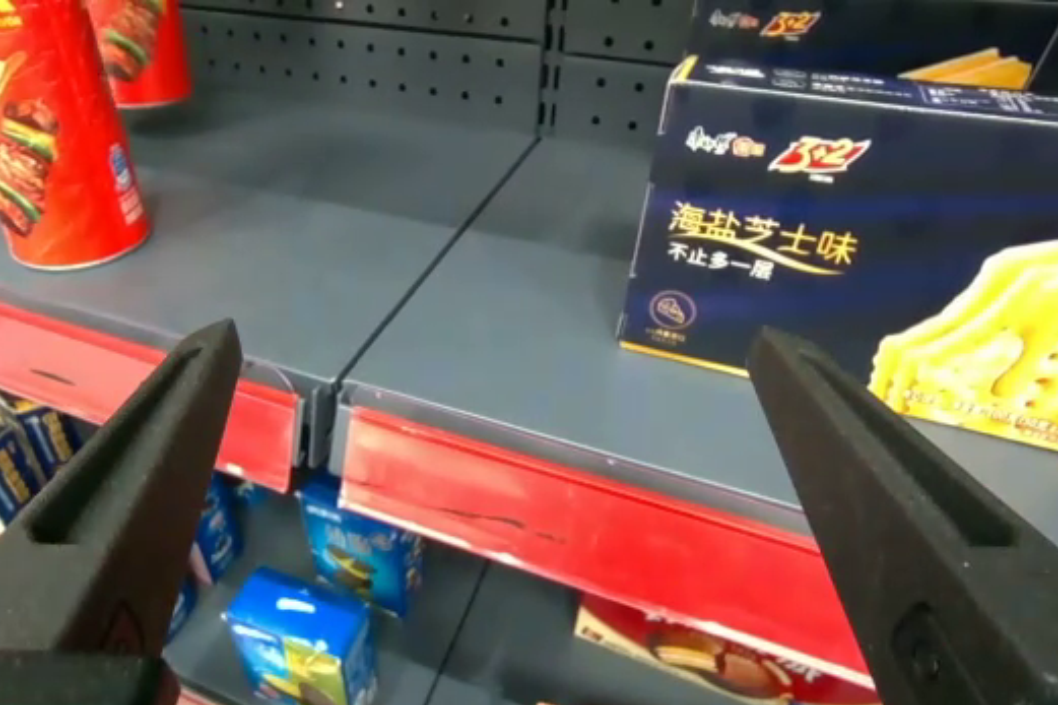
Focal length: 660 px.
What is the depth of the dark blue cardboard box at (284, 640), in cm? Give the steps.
Physical size ≈ 13.0 cm
Endpoints: (226, 622), (375, 670)
Apparent size = √((375 − 226)² + (670 − 622)²) = 157 px
Depth = focal length × physical size / apparent size = 660 × 13.0 / 157 = 54.6 cm
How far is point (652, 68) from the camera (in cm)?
43.4
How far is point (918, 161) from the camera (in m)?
0.20
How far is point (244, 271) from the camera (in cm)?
32.7
